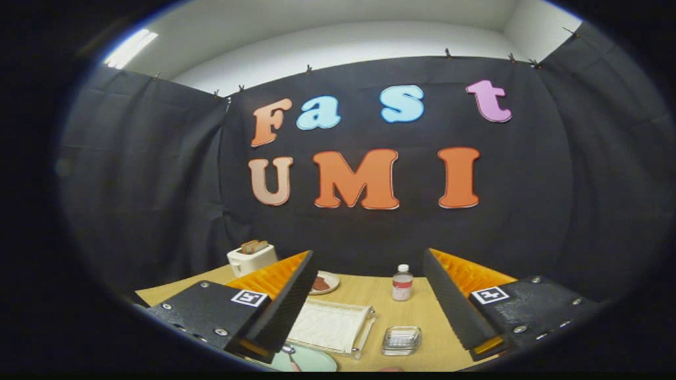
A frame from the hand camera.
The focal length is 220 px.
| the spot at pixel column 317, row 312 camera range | 23.8 inches |
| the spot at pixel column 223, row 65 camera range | 53.5 inches |
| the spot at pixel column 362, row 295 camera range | 28.4 inches |
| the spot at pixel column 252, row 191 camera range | 43.3 inches |
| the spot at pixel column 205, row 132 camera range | 42.3 inches |
